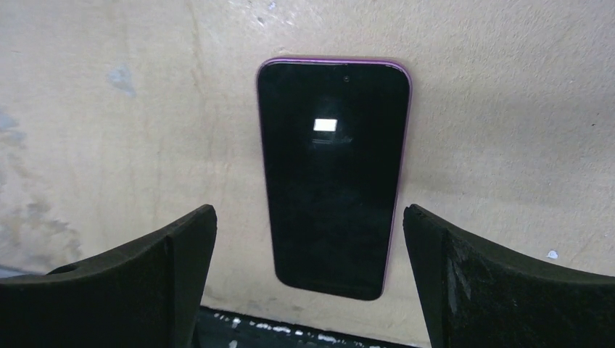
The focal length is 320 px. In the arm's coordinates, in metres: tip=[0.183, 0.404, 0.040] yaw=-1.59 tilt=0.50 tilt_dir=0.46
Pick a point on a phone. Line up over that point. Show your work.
Phone: at (333, 101)
Spot straight below the gripper: (321, 188)
Error right in the picture ≈ 0.005 m
Error up in the picture ≈ 0.047 m
Picture right, in the arm's axes = (cos(yaw), sin(yaw)) = (cos(-1.59), sin(-1.59)) = (-0.019, -1.000)
Picture up, in the arm's axes = (-sin(yaw), cos(yaw)) = (1.000, -0.019)
Move = error right × picture right + error up × picture up = 0.005 × (-0.019, -1.000) + 0.047 × (1.000, -0.019) = (0.047, -0.006) m
Target = tip + move = (0.183, 0.404) + (0.047, -0.006) = (0.230, 0.398) m
Length of the move = √(0.047² + (-0.006)²) = 0.047 m
Lined up to begin with (within 0.02 m)? 0.047 ≥ 0.02, so no
